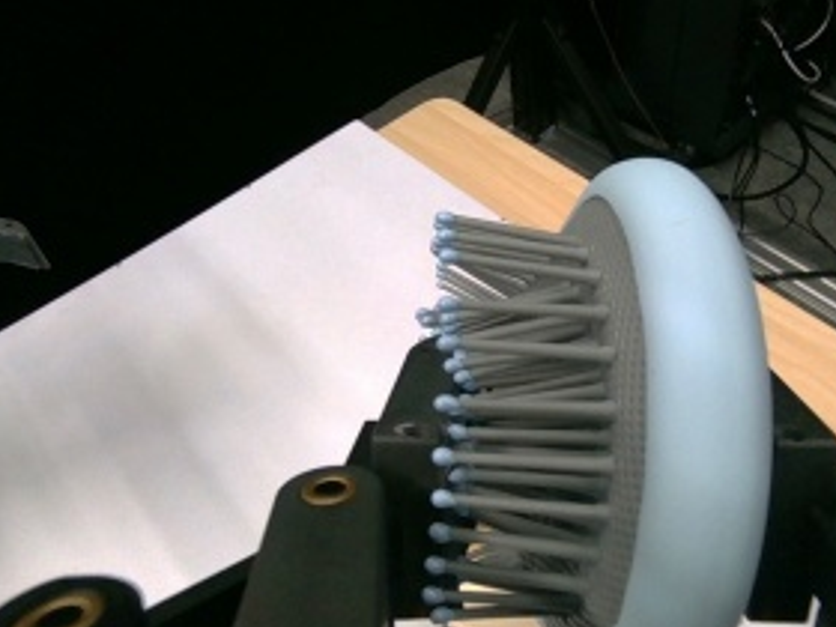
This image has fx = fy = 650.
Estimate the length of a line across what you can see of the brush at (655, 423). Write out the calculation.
Physical size ≈ 3.5 cm
Opposite edges: (450, 426), (769, 422)
Size in pixels = sqrt((769 - 450)^2 + (426 - 422)^2) = 319 px
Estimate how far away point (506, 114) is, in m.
1.66
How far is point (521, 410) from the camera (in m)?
0.07
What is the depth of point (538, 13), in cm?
135.5
